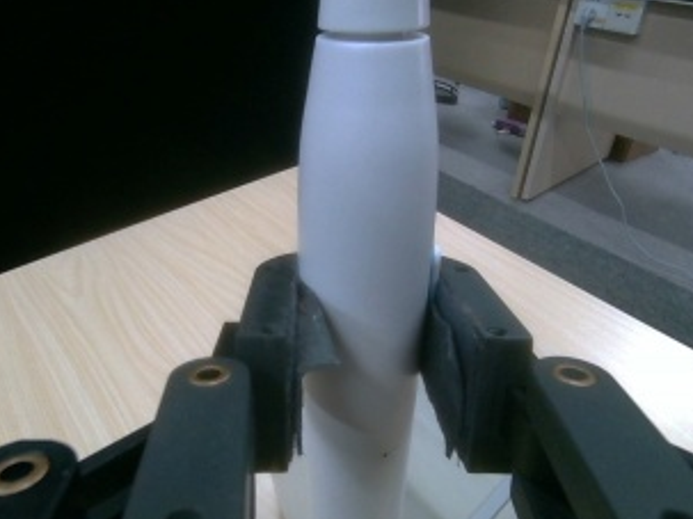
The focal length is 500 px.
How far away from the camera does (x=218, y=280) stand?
45.0 cm

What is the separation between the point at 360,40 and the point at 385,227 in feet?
0.10

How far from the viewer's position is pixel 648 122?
1500mm

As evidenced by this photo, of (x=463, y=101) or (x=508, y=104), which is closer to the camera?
(x=508, y=104)

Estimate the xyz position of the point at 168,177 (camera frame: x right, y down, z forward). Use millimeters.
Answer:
(-238, -110, 649)

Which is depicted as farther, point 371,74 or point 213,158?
point 213,158

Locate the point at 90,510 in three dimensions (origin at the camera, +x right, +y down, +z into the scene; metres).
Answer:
(-0.032, 0.032, 0.060)

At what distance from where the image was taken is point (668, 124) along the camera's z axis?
146.5 cm

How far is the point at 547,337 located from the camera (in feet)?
1.34

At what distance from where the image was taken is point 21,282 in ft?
1.45

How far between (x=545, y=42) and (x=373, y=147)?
1838mm

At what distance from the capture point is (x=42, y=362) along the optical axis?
1.210ft

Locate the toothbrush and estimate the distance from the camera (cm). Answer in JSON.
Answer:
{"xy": [367, 236], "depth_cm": 8.3}

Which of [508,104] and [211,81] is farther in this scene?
[508,104]

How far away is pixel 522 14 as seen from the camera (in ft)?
5.49

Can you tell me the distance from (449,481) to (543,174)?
6.019ft

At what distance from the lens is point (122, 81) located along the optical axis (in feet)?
1.85

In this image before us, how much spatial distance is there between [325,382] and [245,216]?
456 mm
